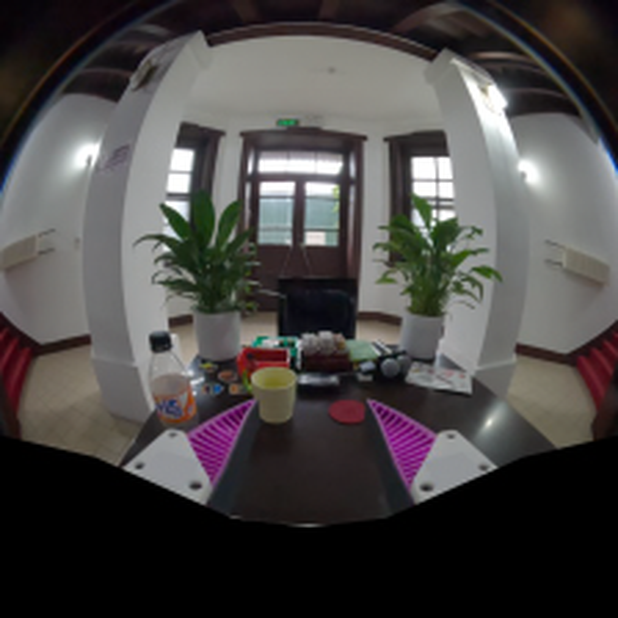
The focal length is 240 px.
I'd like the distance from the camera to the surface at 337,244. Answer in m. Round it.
3.9 m.
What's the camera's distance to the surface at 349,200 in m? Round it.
3.7 m.
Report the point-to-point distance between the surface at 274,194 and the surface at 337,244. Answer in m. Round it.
1.4 m.
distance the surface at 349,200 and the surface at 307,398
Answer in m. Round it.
3.7 m.
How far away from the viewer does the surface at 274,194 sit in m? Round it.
3.7 m.
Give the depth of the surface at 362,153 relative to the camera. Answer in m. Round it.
3.1 m.
